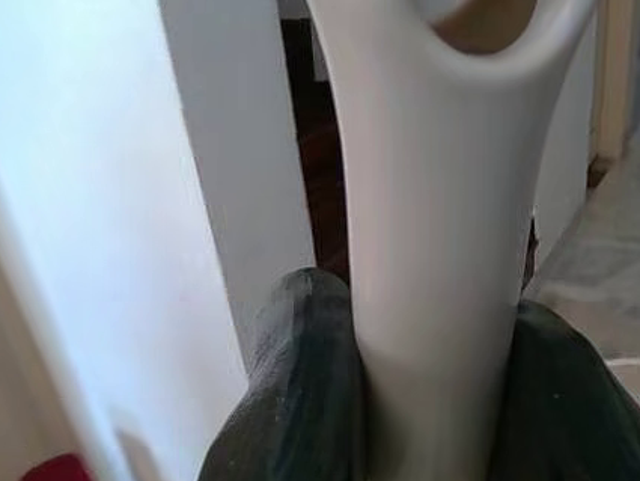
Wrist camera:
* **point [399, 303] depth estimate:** 69 mm
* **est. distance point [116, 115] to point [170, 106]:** 85 mm
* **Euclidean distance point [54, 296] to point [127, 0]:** 493 mm
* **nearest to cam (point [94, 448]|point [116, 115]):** point [116, 115]
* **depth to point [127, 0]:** 539 mm
